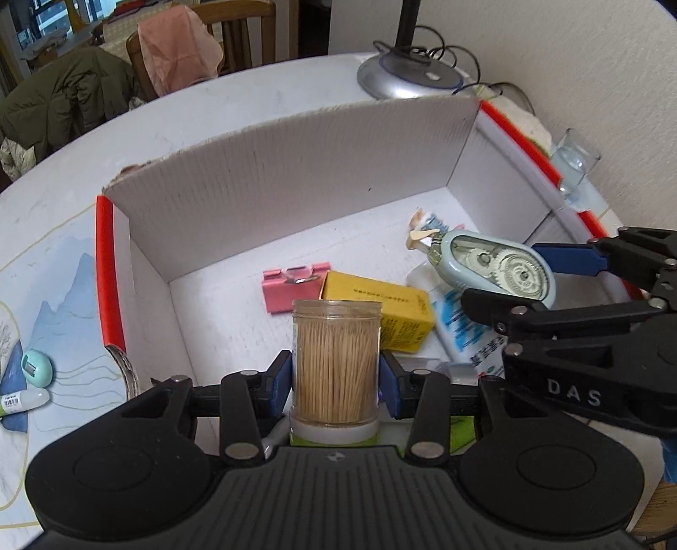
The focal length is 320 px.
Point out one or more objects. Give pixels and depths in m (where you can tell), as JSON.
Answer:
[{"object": "tabletop", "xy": [64, 237], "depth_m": 0.244}, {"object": "pink binder clip", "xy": [292, 286], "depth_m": 0.205}, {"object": "yellow carton", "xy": [381, 313]}, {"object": "open white cardboard box", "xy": [262, 178], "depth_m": 0.192}, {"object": "clear jar", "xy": [337, 364]}]

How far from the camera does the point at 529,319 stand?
108 millimetres

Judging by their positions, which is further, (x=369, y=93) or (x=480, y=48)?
(x=480, y=48)

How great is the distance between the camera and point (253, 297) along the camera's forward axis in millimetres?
228

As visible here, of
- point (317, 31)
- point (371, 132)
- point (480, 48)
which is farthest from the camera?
point (317, 31)

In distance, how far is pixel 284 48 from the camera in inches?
63.81

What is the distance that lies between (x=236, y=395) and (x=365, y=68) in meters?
0.447

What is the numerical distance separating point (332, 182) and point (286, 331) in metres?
0.112

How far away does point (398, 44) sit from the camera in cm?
36.9

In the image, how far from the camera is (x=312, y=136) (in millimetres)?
182

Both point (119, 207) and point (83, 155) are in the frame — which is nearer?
point (119, 207)

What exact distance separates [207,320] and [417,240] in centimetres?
15.5

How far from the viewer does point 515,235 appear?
0.230 metres

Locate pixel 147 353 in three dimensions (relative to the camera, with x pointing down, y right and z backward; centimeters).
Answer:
(3.4, -8.9, -12.9)

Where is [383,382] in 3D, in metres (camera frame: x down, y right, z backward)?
(0.041, 0.020, -0.126)

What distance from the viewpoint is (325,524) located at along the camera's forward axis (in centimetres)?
4.1

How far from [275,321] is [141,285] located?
9.7cm

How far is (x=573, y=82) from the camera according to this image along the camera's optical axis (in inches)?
12.71
